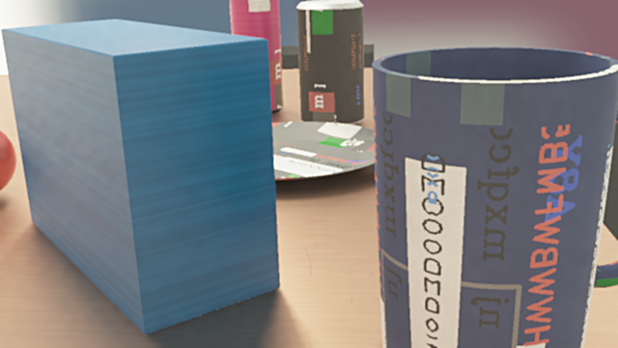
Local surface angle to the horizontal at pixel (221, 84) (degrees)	90°
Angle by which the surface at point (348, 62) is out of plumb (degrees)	0°
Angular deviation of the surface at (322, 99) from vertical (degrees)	0°
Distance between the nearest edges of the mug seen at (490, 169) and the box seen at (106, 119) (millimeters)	62mm
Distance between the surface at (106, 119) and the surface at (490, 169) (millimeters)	166mm
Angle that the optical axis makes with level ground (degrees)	17°
